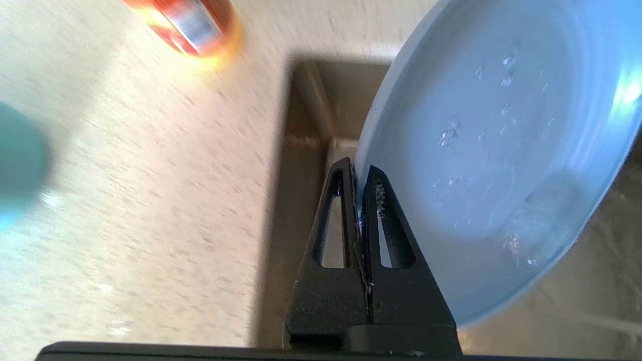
- Let me know the depth of point (81, 166). Use inches. Just the number.
= 9.9
- How far from the camera would you say point (101, 144) is in inches? Just the number.
= 10.0
- Using depth, how far is point (219, 156) from point (578, 338) in inches? Just the number.
= 18.4
- Would you say point (187, 123) sits under 14 inches away from the camera? (yes/no)
= Yes.
- From this vantage point, how far off is point (578, 338) in inches? Just the number.
= 15.5
- closer one? point (498, 330) / point (328, 55)
= point (328, 55)
